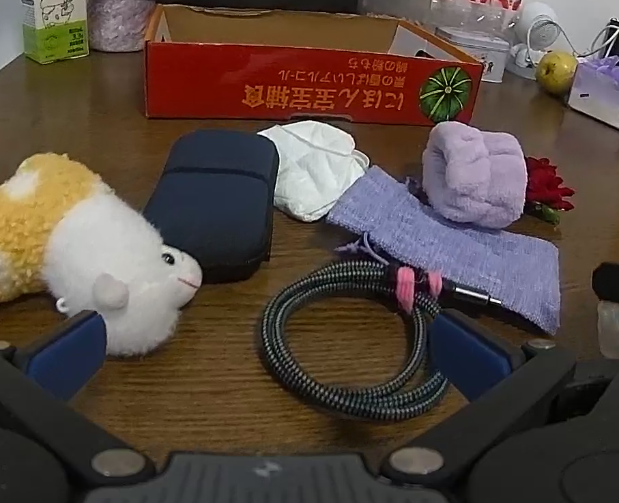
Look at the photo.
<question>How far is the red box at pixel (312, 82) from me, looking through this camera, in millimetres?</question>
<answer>443 mm</answer>
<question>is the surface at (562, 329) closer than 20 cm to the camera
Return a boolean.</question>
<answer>false</answer>
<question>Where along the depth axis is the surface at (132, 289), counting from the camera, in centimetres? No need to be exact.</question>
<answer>19 cm</answer>
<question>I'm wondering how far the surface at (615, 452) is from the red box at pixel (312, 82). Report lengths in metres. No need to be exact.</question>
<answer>0.43 m</answer>
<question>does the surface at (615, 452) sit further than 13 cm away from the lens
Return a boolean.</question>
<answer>false</answer>
